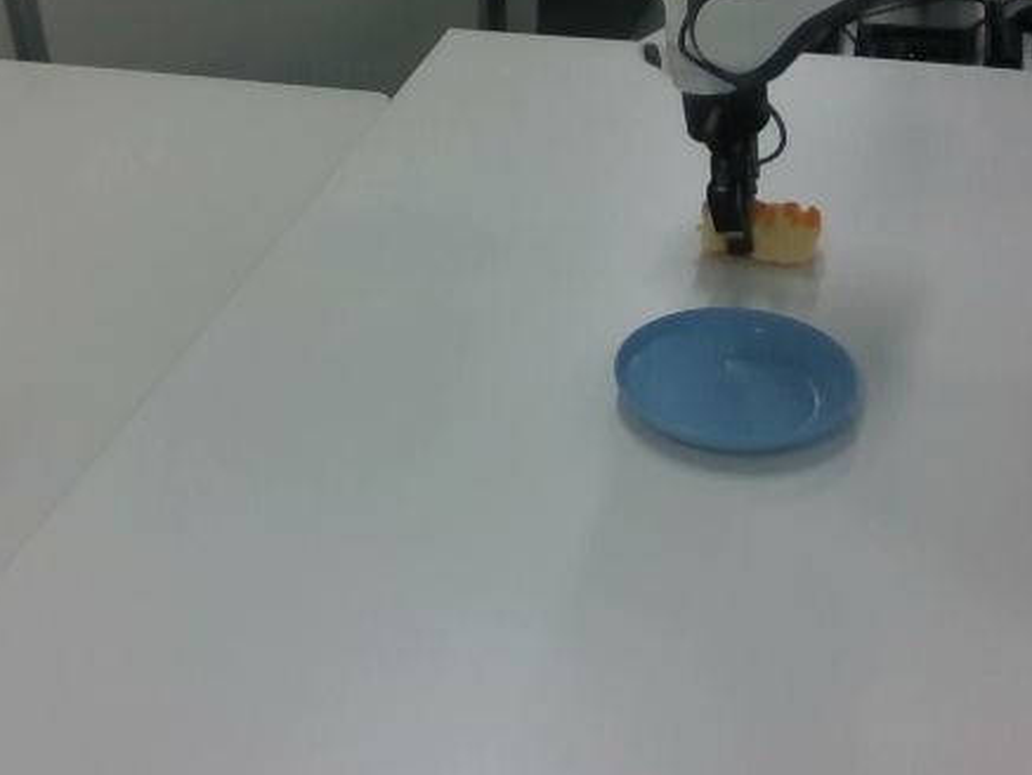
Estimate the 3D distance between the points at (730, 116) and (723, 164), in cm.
4.8
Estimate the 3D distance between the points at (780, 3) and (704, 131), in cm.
22.7
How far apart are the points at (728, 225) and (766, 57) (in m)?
0.249
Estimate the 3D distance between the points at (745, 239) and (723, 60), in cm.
27.7
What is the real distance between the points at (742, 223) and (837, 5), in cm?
29.5
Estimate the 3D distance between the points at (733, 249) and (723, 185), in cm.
9.3
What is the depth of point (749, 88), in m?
1.291
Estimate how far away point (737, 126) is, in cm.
129.9
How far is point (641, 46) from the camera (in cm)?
135.0
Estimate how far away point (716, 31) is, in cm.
112.7
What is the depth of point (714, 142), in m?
1.313
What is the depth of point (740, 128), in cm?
130.0
